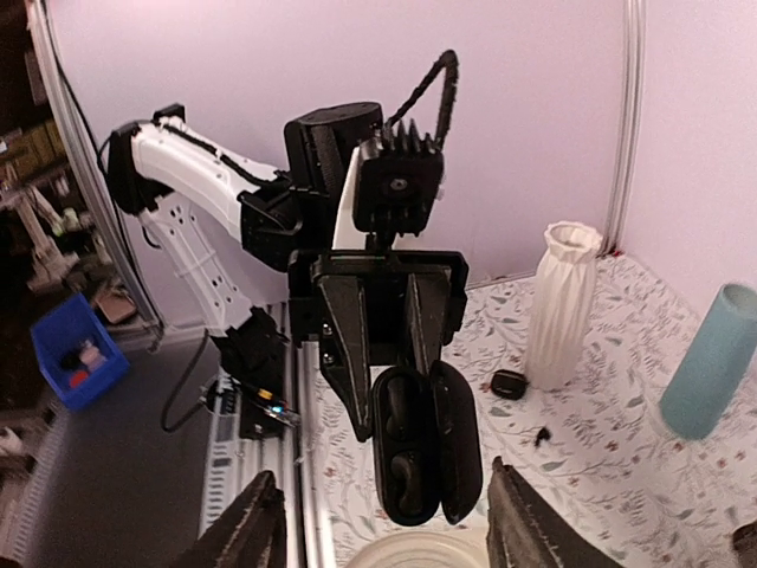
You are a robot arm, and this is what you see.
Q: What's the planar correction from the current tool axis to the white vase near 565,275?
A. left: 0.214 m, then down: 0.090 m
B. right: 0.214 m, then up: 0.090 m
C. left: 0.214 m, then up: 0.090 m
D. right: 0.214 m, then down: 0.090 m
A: D.
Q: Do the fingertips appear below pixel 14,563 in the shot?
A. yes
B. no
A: B.
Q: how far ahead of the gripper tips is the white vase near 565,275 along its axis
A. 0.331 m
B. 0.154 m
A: A.
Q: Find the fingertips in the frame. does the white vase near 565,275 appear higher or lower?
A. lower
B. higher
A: B.
